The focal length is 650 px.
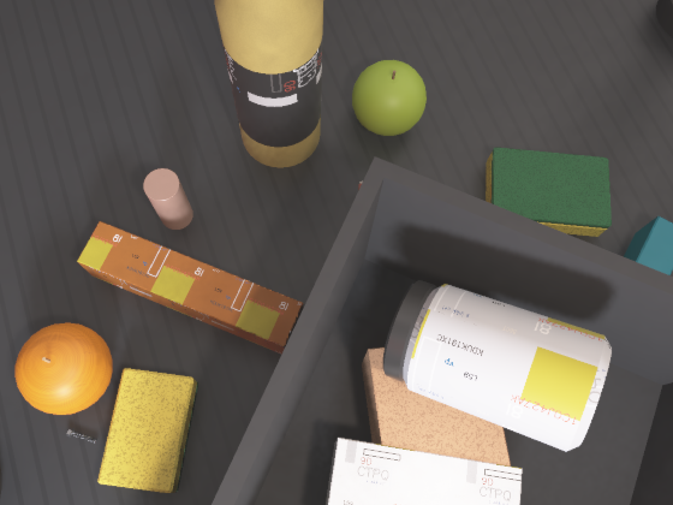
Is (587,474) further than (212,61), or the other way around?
(212,61)

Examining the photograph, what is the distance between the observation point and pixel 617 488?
20.83 inches

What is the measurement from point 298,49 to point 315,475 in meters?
0.330

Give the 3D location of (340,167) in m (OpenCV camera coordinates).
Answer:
(0.004, -0.081, 0.619)

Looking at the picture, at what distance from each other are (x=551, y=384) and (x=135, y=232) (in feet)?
1.259

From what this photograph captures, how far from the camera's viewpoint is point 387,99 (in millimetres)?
577

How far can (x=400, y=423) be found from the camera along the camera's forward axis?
47.0 cm

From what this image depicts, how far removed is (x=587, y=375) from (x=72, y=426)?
40.1 cm

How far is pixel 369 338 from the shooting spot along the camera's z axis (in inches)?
22.15

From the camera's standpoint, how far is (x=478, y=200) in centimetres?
42.6

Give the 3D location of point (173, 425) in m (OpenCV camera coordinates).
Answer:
(-0.129, 0.137, 0.509)

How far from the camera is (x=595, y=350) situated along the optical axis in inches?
15.51

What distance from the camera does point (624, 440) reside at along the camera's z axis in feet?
1.778

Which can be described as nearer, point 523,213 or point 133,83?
point 523,213

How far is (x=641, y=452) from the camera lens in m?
0.539

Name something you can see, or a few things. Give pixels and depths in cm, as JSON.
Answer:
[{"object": "cylinder", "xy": [168, 198], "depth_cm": 53.1}, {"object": "jar", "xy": [498, 362], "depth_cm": 39.9}, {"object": "sponge", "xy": [552, 189], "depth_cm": 58.9}]

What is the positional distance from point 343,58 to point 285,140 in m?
0.144
